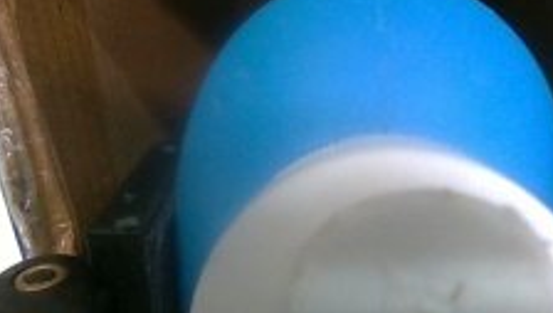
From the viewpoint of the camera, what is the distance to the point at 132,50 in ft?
0.30

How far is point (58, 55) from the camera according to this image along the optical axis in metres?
0.08

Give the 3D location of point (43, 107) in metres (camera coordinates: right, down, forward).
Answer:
(-0.034, -0.007, 0.078)

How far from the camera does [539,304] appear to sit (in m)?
0.06

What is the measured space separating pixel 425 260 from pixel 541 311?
0.044 feet

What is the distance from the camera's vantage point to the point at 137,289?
74mm

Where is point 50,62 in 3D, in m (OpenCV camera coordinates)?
(-0.034, -0.014, 0.082)

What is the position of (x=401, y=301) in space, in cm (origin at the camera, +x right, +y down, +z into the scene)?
(1.3, 1.5, 5.7)

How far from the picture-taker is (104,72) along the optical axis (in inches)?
3.63

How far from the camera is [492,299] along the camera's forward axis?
0.184ft

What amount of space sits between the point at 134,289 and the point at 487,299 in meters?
0.04

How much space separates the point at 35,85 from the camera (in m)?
0.08

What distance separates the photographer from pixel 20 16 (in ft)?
0.25

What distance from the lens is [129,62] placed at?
0.09 metres
